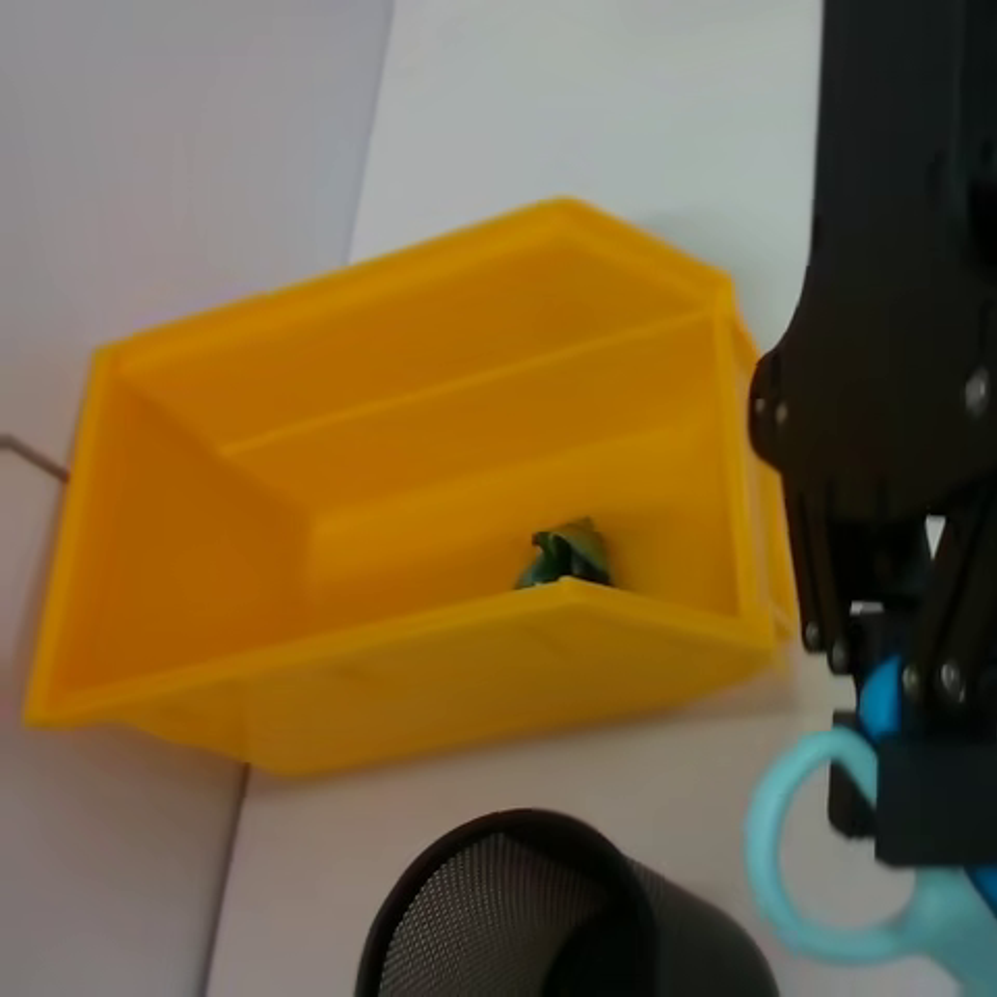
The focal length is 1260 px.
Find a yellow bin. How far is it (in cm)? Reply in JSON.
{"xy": [320, 468], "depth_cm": 49.6}
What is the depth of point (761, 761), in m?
0.41
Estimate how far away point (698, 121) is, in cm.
55.3
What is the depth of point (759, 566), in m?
0.38
